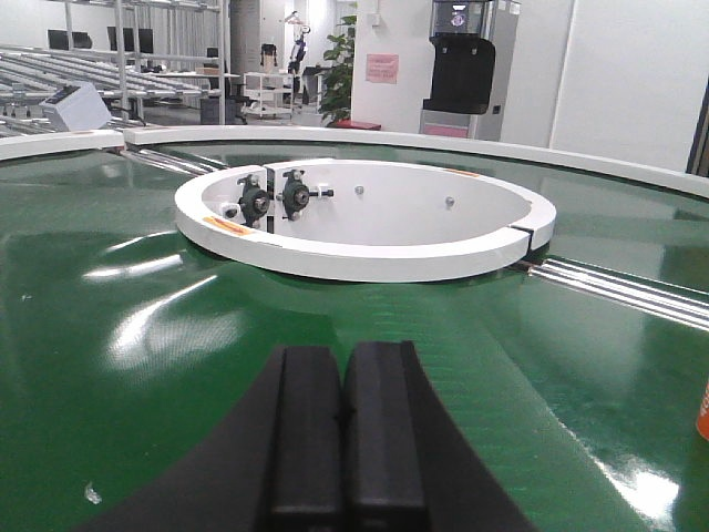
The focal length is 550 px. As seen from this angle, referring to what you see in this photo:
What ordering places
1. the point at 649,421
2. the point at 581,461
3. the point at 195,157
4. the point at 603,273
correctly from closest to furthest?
the point at 581,461, the point at 649,421, the point at 603,273, the point at 195,157

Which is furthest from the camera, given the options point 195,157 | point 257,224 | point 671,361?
point 195,157

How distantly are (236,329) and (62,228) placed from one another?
0.385m

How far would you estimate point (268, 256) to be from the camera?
62.5 centimetres

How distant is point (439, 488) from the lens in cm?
7.9

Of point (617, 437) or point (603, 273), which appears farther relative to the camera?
point (603, 273)

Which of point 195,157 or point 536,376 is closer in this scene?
point 536,376

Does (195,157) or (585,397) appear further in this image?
(195,157)

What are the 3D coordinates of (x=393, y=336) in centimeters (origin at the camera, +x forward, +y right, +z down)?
(50.9, 4.4, 8.9)

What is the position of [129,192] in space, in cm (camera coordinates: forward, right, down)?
(94.8, -37.8, -8.4)

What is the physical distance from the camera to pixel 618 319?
57.8cm

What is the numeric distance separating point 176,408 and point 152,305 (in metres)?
0.175

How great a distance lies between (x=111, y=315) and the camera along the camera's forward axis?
513 millimetres

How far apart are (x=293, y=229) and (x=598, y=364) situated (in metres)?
0.719

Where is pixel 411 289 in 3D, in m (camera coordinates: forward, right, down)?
(0.610, 0.073, 0.055)

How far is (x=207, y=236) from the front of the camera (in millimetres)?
670

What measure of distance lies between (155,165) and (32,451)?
90.0cm

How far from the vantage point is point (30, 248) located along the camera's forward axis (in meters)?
0.662

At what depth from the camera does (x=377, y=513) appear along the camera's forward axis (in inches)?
2.92

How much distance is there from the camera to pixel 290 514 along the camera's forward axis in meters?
0.077

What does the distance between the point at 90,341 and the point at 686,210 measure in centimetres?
106.5

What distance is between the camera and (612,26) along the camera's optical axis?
311.5cm

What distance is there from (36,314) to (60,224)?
0.944 feet
